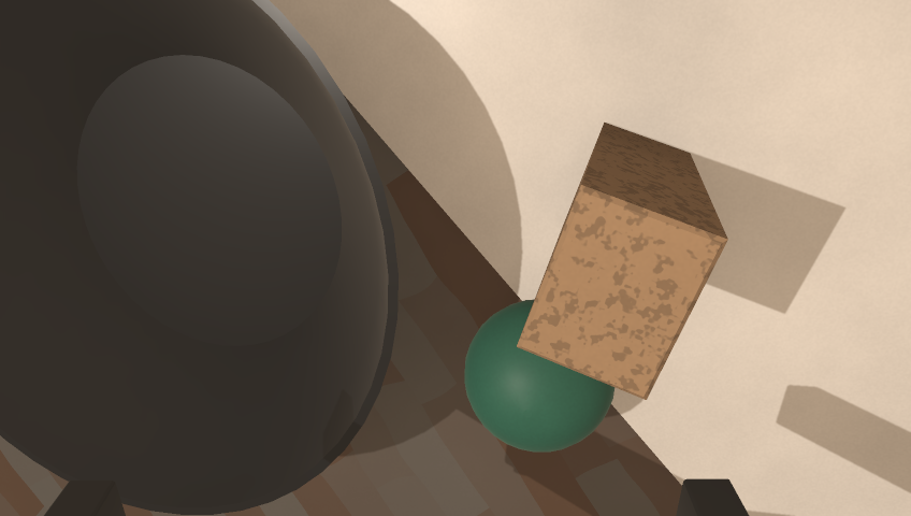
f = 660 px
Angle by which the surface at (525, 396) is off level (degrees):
10 deg
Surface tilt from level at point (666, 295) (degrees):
0 deg
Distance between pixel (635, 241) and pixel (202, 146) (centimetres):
14.7 cm
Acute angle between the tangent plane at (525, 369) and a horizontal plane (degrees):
33 deg
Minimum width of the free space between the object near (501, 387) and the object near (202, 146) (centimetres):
2.3 cm
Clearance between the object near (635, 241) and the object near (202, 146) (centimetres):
3.2 cm
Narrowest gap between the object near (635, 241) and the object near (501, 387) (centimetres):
1.5 cm
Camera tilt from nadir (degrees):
24 deg
